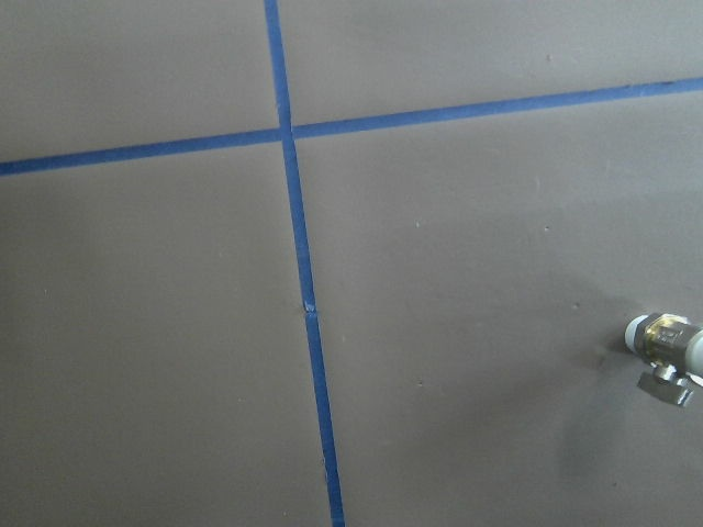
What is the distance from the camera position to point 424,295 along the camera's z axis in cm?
41.1

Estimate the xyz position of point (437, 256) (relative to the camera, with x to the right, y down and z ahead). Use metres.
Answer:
(0.069, -0.008, 0.410)

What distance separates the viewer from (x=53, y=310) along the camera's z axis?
0.400 meters

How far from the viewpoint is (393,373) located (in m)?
0.413

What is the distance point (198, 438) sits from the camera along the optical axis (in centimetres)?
40.9

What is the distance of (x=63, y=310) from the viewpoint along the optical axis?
40.1 cm

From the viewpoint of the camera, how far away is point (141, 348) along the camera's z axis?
0.404 m

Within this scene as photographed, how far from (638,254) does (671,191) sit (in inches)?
2.25

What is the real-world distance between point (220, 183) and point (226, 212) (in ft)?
0.075

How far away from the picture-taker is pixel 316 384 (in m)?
0.411

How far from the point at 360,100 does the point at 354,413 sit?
9.85 inches

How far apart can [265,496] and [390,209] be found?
253 millimetres

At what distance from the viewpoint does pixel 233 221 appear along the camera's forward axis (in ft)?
1.322

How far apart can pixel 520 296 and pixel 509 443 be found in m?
0.121

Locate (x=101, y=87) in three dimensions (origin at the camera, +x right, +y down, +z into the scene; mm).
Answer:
(-194, -139, 395)

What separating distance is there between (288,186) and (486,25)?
202 millimetres

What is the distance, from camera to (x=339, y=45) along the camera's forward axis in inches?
15.81

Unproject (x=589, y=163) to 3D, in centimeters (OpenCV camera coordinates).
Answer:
(19.1, -8.3, 41.1)
